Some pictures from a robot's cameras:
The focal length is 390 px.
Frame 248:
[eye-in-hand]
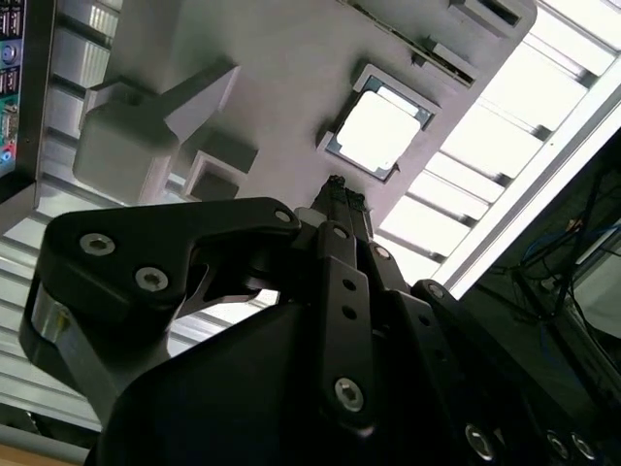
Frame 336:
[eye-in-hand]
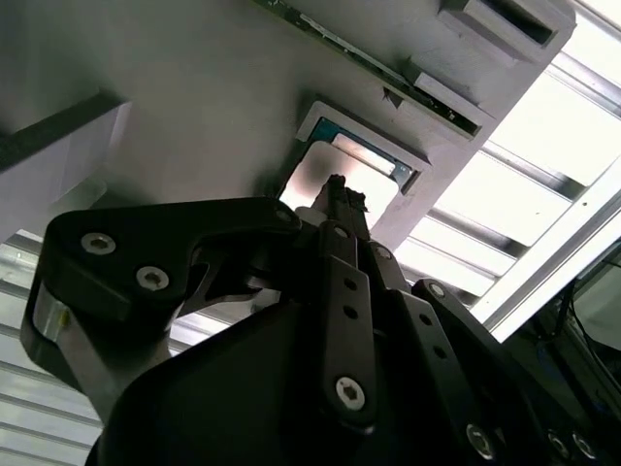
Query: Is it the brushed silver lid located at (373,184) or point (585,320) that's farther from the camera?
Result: Point (585,320).
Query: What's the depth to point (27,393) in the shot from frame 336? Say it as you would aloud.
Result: Two hundred eighty-five millimetres.
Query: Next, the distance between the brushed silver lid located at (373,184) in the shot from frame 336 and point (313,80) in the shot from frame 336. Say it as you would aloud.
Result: Forty-nine millimetres.
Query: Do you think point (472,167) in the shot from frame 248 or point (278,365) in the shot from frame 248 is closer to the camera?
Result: Point (278,365) in the shot from frame 248.
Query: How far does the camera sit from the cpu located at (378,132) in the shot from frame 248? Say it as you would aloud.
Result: Two hundred forty-five millimetres.
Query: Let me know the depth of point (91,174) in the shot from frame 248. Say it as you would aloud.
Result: One hundred thirty-three millimetres.
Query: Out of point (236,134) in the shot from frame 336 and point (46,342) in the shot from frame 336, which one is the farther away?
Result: Point (236,134) in the shot from frame 336.
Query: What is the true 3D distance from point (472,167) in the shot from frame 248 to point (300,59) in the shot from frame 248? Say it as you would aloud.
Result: One hundred forty-three millimetres.
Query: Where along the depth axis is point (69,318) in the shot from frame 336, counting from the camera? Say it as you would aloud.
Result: Seventy-one millimetres.
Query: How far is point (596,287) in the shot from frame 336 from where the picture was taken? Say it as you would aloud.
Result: One thousand one hundred two millimetres.
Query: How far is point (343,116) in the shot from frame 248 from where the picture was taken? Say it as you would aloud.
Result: Two hundred fifty-seven millimetres.
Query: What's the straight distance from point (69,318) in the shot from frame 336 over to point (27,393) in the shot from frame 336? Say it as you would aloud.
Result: Two hundred ninety-one millimetres.
